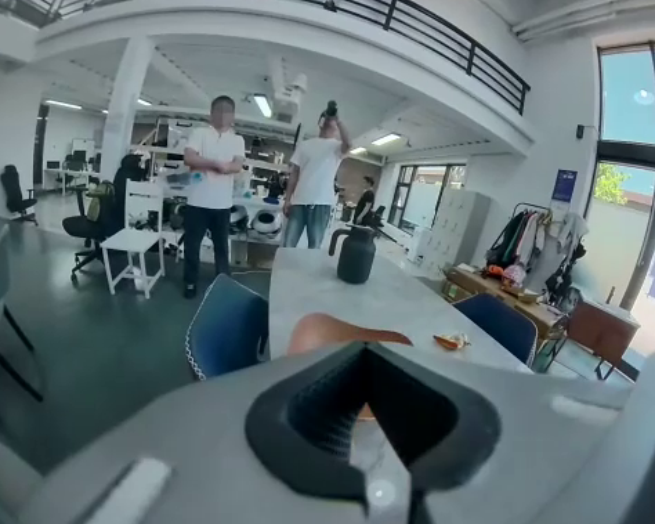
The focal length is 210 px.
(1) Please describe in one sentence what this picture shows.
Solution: The picture shows a bright, open workspace with a pale table surrounded by chairs, several people standing in the background, and part of a dark gripper device in the foreground.
(2) I need the depth offset of the surface at 453,145 relative to the point at 333,332, please. In m, please. Roughly is fine. Answer in a sentence.
Solution: The depth gap between the point at 333,332 and the farther surface at 453,145 is 3.1 meters.
(3) What's the camera's distance to the surface at 308,270 in m? Roughly is fine. Answer in a sentence.
Solution: Measured from the camera, the surface at 308,270 is 0.9 meters away.
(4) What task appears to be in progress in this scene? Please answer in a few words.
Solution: Possibly approaching items on a table
(5) Is it the dark jug at 355,256 or the surface at 293,179 that's closer to the camera? Answer in a sentence.
Solution: Between the dark jug at 355,256 and the surface at 293,179, the one more in the foreground is the dark jug at 355,256.
(6) Can you tell how far the point at 452,342 is from the camera in m? Roughly is fine. Answer in a sentence.
Solution: The z-distance from the camera to the point at 452,342 is 0.5 meters.
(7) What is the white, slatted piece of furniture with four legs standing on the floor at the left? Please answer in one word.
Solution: Chair
